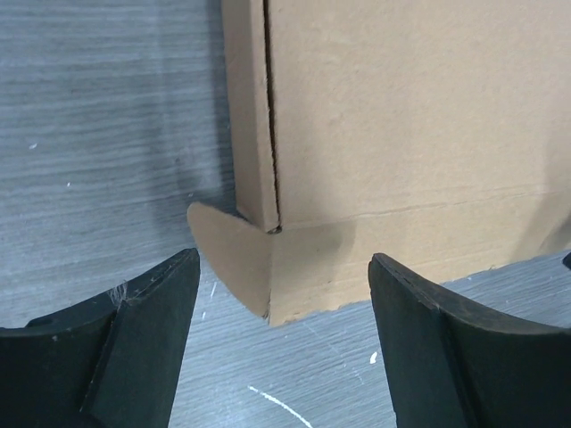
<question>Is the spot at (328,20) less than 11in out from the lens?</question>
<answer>yes</answer>
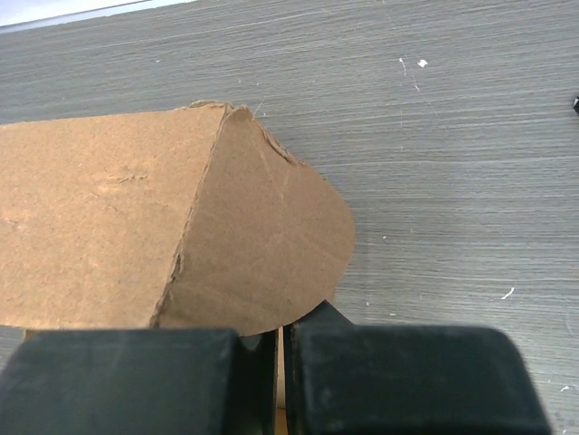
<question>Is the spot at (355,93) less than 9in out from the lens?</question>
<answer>no</answer>
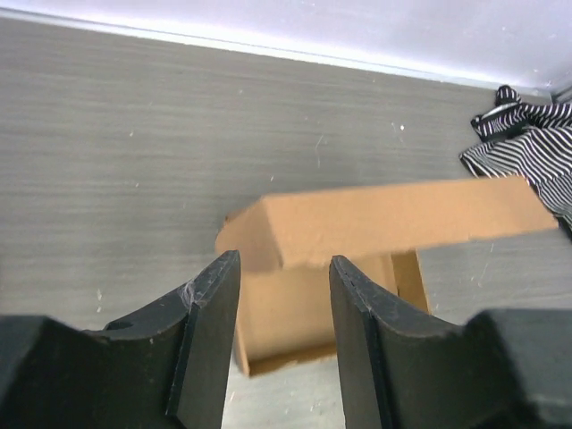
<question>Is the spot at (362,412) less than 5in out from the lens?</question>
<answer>yes</answer>
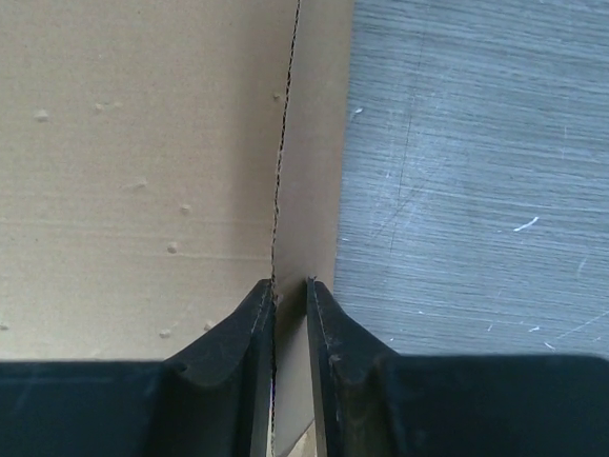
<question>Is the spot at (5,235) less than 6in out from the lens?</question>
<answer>no</answer>
